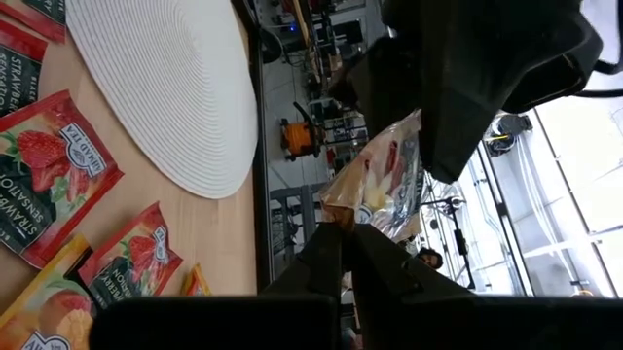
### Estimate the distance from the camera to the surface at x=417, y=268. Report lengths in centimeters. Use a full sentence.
The distance between the lens and the surface at x=417, y=268 is 7 cm.

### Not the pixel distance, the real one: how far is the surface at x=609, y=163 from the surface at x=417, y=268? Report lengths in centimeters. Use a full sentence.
The direct distance between the surface at x=609, y=163 and the surface at x=417, y=268 works out to 352 cm.

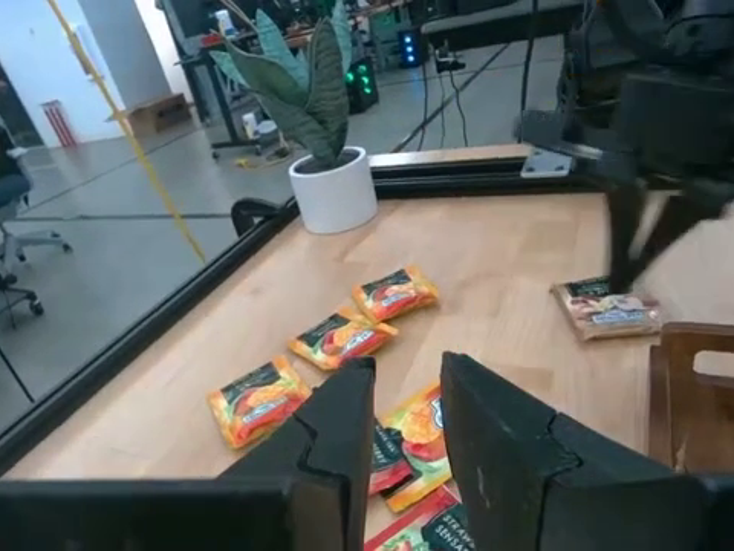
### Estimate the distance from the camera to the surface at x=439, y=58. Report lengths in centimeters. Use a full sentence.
The distance between the lens and the surface at x=439, y=58 is 112 cm.

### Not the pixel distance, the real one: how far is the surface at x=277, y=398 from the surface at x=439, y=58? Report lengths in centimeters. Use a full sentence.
The direct distance between the surface at x=277, y=398 and the surface at x=439, y=58 works out to 99 cm.

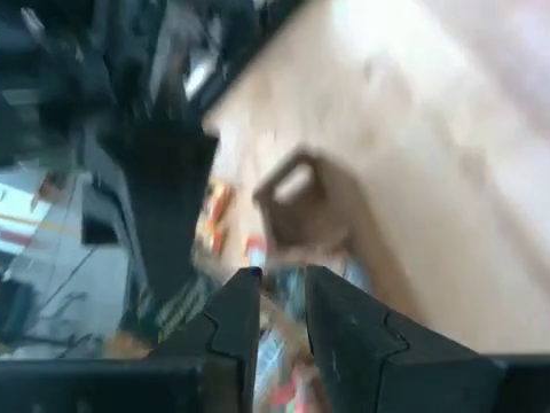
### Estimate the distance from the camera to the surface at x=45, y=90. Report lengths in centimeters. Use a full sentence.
The distance between the lens and the surface at x=45, y=90 is 16 cm.

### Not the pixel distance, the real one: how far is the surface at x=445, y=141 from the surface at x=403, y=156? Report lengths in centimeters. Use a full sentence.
The direct distance between the surface at x=445, y=141 and the surface at x=403, y=156 works out to 3 cm.

